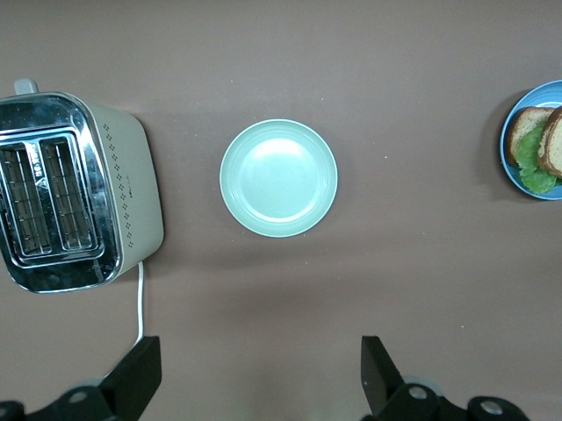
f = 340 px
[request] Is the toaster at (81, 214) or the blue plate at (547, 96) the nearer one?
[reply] the toaster
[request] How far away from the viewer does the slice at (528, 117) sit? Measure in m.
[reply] around 0.562 m
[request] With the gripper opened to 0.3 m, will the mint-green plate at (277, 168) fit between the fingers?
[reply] yes
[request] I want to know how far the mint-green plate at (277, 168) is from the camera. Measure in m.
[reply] around 0.586 m
